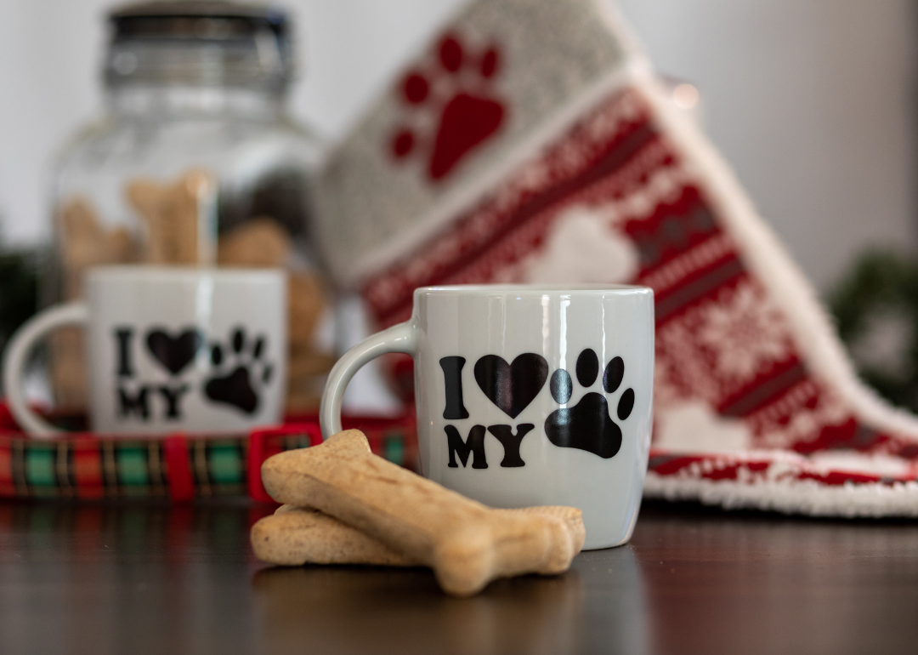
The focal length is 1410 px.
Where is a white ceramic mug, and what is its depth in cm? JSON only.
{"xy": [527, 395], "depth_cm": 47.8}
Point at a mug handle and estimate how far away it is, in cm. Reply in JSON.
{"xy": [354, 365], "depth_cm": 50.8}
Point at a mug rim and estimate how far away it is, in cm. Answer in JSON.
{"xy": [535, 288], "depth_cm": 52.1}
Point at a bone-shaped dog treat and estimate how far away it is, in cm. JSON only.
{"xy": [345, 541], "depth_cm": 46.7}
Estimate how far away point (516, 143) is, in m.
0.779
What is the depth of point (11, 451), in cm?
59.8
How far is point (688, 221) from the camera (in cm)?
73.2
